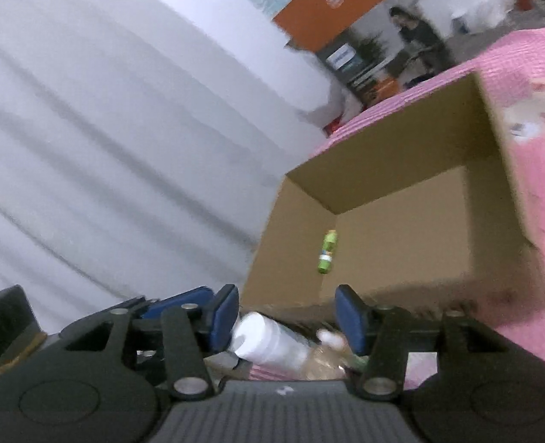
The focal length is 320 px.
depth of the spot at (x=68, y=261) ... 101 cm.
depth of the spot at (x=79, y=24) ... 110 cm.
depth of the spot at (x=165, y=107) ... 137 cm.
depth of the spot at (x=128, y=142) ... 125 cm.
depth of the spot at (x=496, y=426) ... 4 cm.
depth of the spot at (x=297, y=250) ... 46 cm.
